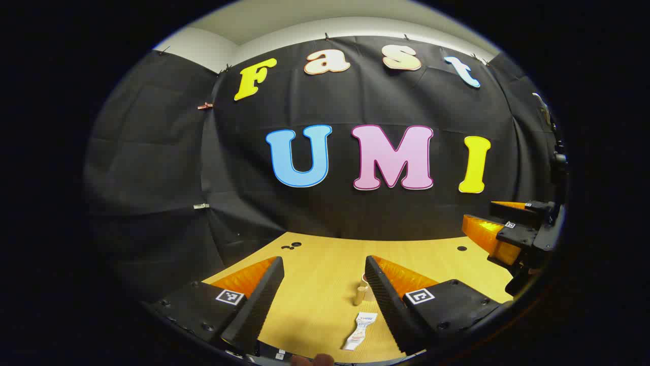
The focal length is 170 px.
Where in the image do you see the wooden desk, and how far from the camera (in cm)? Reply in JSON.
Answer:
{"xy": [315, 265], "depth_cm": 58.5}

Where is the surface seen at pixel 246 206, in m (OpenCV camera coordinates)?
(-0.454, 0.120, 0.863)

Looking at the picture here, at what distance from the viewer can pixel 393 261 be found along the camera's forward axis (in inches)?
22.35

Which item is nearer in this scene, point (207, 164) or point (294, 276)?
point (294, 276)

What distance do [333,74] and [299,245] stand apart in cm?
97.6

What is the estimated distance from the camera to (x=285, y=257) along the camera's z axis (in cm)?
63.8

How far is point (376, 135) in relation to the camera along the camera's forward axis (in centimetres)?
63.5

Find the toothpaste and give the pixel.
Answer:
(359, 332)

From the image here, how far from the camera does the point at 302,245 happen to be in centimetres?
75.5

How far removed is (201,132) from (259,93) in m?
0.491

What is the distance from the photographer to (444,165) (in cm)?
57.7

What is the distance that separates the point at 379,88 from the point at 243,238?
1.169 meters

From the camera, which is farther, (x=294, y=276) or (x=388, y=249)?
(x=388, y=249)

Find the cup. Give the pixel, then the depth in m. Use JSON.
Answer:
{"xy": [361, 293], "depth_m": 0.317}

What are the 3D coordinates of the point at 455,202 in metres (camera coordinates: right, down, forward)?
(0.625, 0.079, 0.587)

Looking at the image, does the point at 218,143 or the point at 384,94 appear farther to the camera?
the point at 218,143

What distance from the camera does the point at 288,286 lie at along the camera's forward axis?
1.458ft

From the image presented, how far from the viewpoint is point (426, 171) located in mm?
610

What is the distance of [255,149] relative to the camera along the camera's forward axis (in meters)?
0.808

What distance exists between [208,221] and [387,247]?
1065mm
